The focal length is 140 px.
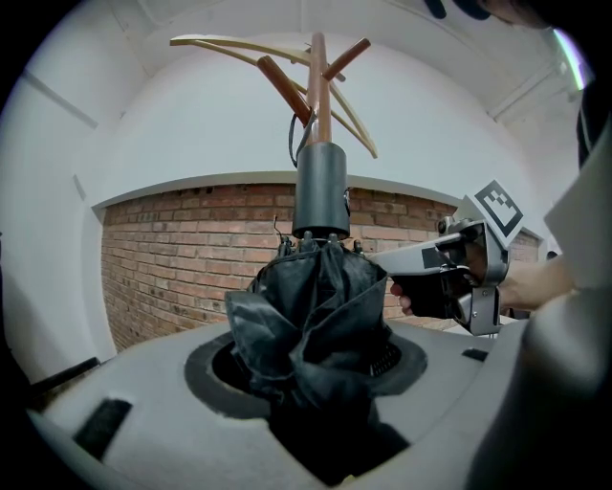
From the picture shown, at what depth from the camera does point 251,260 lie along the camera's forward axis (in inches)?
22.16

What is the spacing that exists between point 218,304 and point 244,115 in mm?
820

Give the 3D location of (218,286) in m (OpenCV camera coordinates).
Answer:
(-0.380, 0.183, 0.554)

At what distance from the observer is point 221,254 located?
0.562 meters

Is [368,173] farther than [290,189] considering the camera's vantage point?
No

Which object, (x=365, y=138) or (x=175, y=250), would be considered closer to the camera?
(x=365, y=138)

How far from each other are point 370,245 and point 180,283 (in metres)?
0.894

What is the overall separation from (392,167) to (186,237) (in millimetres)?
922

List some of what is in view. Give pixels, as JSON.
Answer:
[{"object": "folded black umbrella", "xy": [310, 312]}]

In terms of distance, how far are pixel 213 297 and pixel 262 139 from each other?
2.210ft

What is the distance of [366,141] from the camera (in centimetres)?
27.4

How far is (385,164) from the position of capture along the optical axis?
45.2 centimetres

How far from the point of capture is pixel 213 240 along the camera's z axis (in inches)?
22.21

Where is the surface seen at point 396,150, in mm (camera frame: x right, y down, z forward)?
(354, -369, 456)

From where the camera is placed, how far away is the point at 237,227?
1.866 feet

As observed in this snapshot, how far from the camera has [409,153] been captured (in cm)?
45.8

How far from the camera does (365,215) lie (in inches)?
22.92

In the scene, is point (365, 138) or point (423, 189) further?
point (423, 189)
